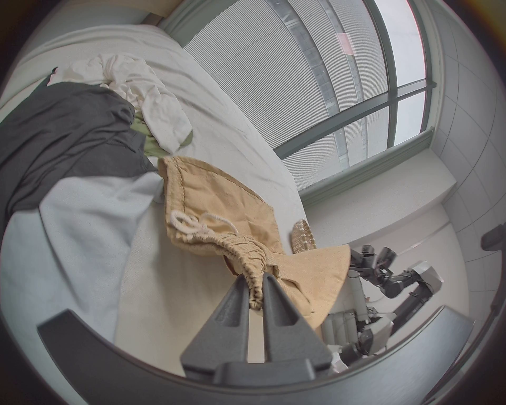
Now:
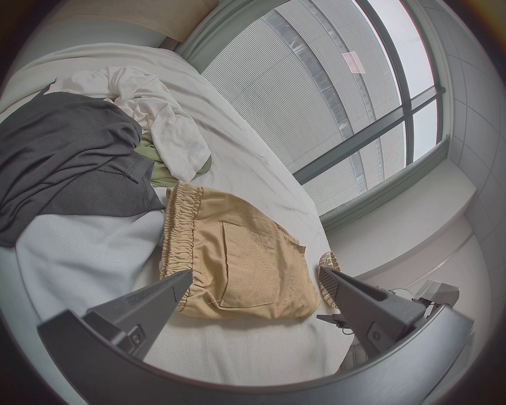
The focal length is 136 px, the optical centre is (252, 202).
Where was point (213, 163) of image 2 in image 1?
[194, 136]
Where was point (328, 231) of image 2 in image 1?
[307, 205]
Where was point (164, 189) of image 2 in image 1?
[155, 158]
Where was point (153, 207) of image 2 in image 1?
[149, 170]
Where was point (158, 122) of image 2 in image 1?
[147, 102]
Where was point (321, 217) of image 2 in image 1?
[300, 191]
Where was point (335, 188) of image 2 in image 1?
[314, 165]
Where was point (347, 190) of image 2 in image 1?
[326, 167]
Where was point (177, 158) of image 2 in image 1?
[164, 133]
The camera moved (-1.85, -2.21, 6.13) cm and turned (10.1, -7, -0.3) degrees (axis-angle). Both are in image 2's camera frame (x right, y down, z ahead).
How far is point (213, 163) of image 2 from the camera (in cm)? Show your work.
Same point in image 1: (194, 136)
Lens distortion: too large to triangulate
Depth ≈ 32.8 cm
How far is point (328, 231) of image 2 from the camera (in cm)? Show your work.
Same point in image 1: (307, 205)
Lens distortion: too large to triangulate
Depth ≈ 190.1 cm
